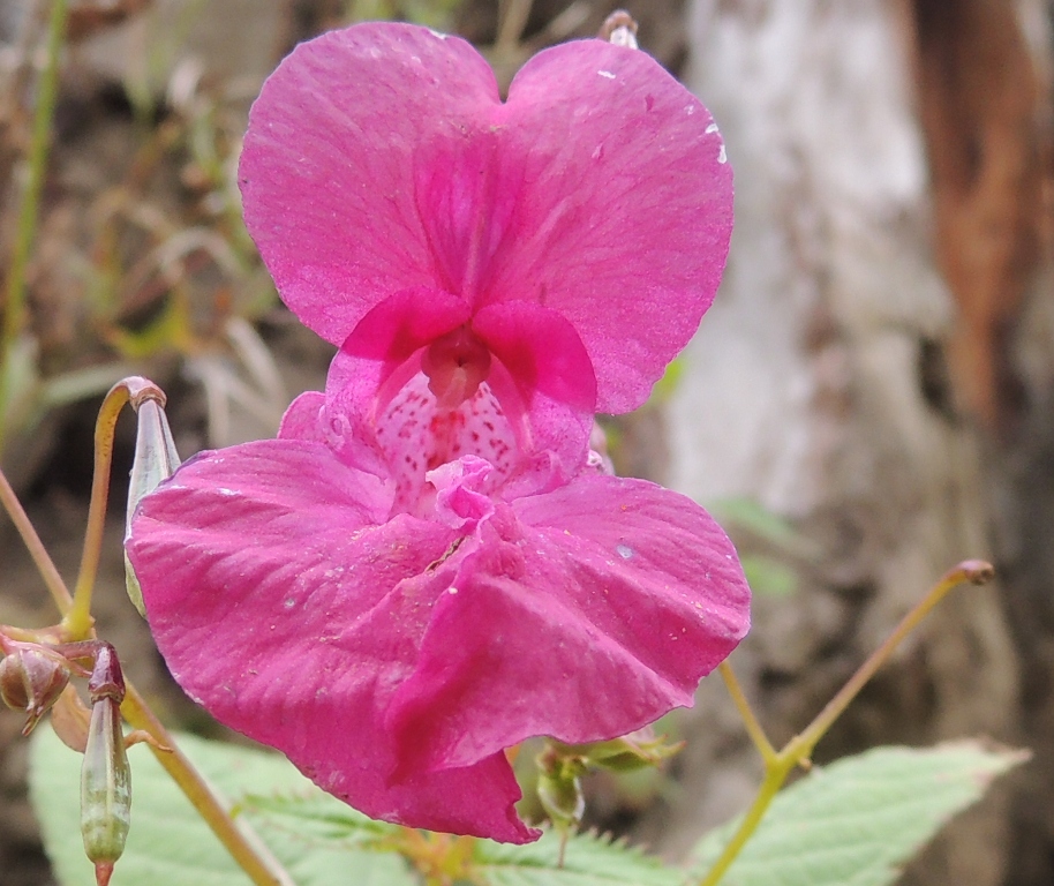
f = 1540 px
[request] gripper aperture needed for the magenta petal seen at x=308, y=621?
[reply] Looks like 0.5 in.
[request] depth from camera for the red-tinged stem seen at x=99, y=496
[reply] About 3.2 in from the camera.
[request] How long is it, the upper petal seen at x=492, y=189?
[reply] I'd guess 1.0 in.
